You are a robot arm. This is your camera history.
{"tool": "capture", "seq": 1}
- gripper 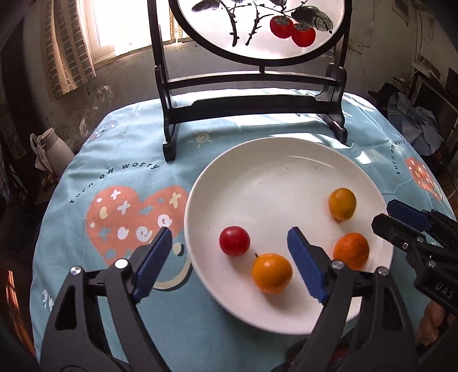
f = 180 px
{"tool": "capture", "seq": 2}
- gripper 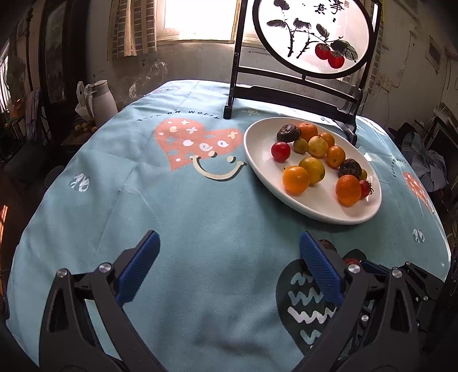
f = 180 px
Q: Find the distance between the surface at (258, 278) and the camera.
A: 0.153 m.
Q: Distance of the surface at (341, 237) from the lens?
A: 0.188 m.
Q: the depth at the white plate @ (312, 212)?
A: 0.173 m.
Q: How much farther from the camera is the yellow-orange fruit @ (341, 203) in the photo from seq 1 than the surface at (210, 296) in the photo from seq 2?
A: 0.040 m.
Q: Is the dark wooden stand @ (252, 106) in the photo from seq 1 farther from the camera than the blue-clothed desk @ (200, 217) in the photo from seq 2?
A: Yes.
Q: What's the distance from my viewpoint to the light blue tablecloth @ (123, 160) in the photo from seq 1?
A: 0.275 m.
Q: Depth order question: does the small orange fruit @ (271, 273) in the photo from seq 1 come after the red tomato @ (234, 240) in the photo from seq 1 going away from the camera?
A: No.
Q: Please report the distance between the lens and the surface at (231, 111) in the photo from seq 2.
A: 0.374 m.
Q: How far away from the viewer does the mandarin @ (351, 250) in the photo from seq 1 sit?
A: 0.130 m.
